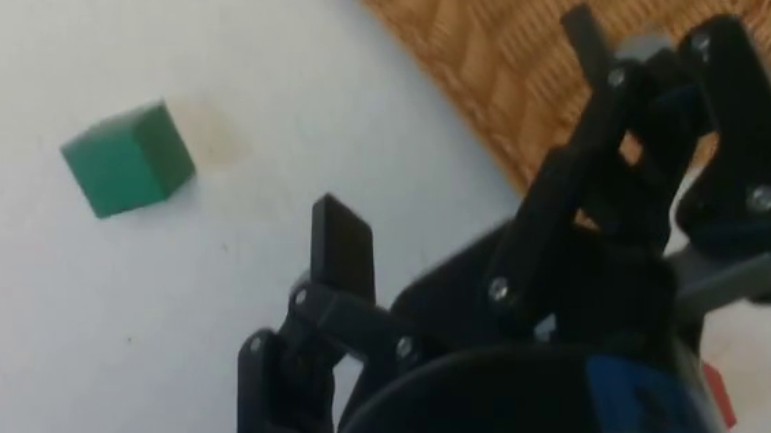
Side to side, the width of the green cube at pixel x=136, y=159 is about 0.07 m.
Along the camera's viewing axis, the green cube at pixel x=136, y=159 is 0.48 m out.
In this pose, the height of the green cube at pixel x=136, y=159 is 0.05 m.
